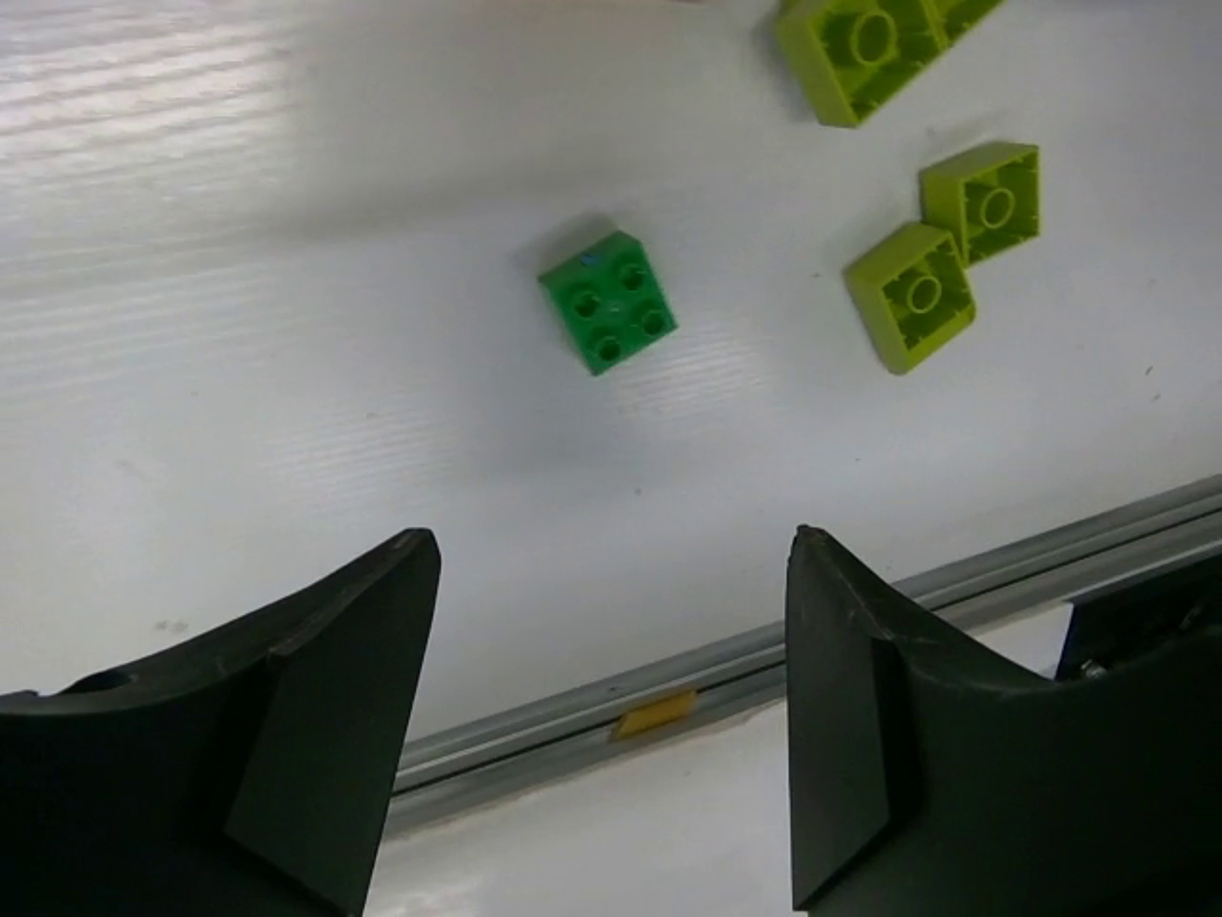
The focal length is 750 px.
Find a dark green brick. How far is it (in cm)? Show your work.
Position in the image: (608, 304)
Edge pixels: (583, 251), (639, 351)
Size in the image = sqrt((639 - 583)^2 + (351 - 251)^2) = 115 px
True size ≈ 3.5 cm
Distance from the camera = focal length * true size / size in the image = 750 * 3.5 / 115 = 22.8 cm
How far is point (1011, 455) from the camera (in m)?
0.337
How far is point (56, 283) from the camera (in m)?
0.197
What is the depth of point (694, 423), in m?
0.278
